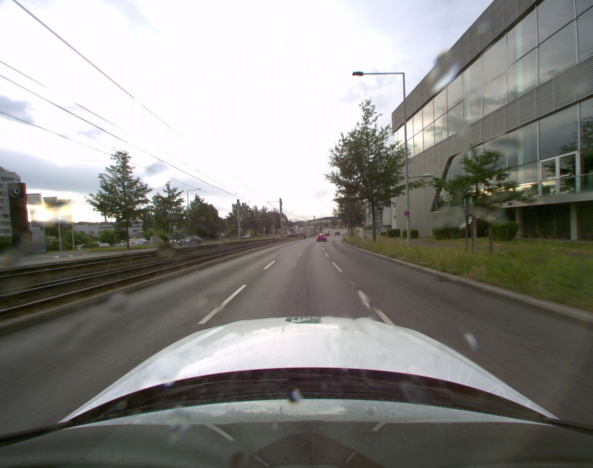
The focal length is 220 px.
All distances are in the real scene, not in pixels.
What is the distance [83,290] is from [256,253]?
1098 cm

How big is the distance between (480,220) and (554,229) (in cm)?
449

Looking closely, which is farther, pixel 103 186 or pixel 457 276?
pixel 103 186

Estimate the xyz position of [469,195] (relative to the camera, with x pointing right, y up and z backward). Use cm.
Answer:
(610, 133, -800)

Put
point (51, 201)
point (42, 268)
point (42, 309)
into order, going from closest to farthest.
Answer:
point (42, 309) → point (42, 268) → point (51, 201)

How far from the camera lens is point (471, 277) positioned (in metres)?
6.43

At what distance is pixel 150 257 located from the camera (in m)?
13.9

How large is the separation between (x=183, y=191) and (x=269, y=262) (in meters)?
37.0

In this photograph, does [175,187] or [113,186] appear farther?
[175,187]

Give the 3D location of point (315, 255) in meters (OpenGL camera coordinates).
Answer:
(1.07, -1.60, -15.68)

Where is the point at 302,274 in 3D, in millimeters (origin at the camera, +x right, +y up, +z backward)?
(79, -1563, -8339)

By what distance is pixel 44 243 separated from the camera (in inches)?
1016

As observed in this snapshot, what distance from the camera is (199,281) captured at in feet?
23.8

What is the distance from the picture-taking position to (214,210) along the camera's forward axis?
198 feet

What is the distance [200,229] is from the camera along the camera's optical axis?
50.8 meters

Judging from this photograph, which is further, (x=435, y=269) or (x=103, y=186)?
(x=103, y=186)

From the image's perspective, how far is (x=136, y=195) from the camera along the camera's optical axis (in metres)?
30.6

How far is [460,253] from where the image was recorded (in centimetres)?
807

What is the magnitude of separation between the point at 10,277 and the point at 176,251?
1155 centimetres

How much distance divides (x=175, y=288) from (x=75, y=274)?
222 inches

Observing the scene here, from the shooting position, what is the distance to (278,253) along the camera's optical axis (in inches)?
678

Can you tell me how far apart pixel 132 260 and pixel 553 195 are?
2545 cm

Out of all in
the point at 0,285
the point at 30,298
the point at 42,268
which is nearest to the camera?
the point at 30,298
